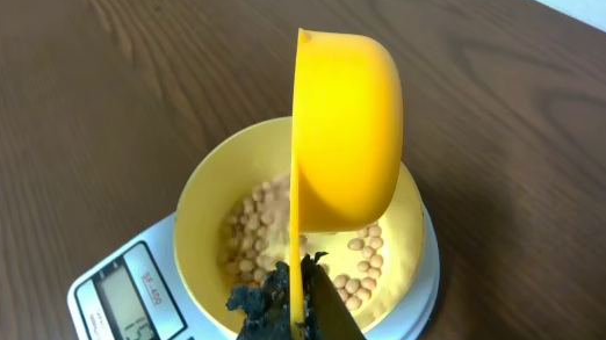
| distant one of pixel (258,36), pixel (525,233) | Pixel (258,36) |
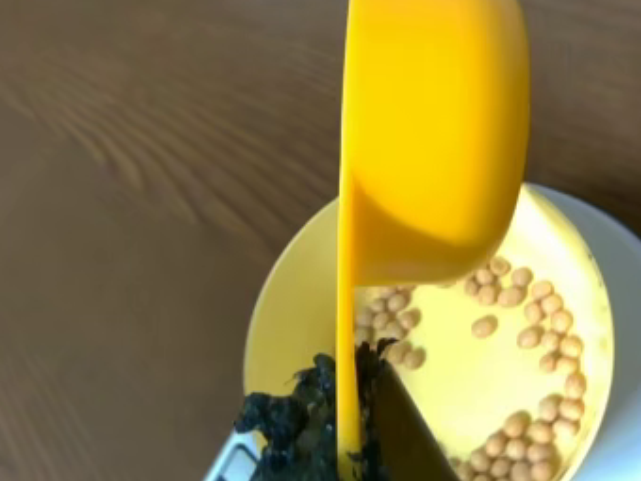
| distant one of pixel (68,287), pixel (562,398) | Pixel (68,287) |
